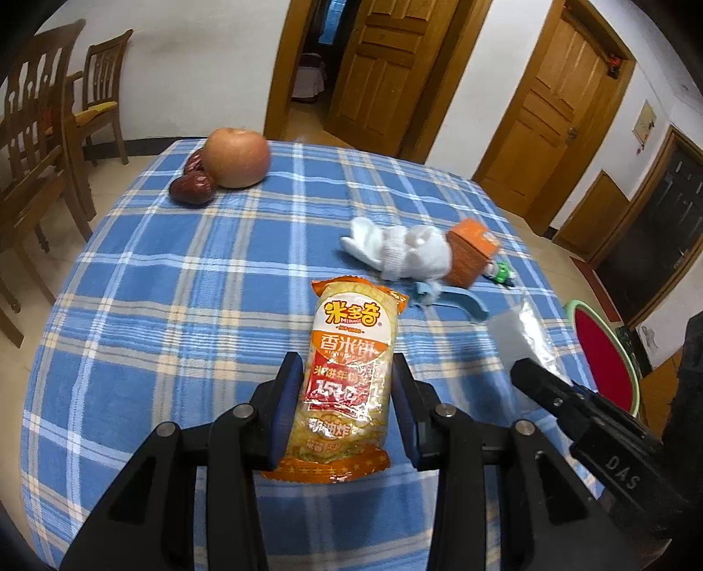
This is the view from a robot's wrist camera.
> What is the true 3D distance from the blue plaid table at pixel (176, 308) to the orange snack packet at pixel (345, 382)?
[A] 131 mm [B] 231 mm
A
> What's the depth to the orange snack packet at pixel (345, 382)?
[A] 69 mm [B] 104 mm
B
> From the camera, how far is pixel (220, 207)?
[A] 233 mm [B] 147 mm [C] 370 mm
A
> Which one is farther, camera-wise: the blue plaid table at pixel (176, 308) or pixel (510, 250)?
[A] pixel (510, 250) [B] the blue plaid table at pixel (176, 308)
A
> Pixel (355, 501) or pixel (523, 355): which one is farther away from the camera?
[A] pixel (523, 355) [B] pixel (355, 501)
A
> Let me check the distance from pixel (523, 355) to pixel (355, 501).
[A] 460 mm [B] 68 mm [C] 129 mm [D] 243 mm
C
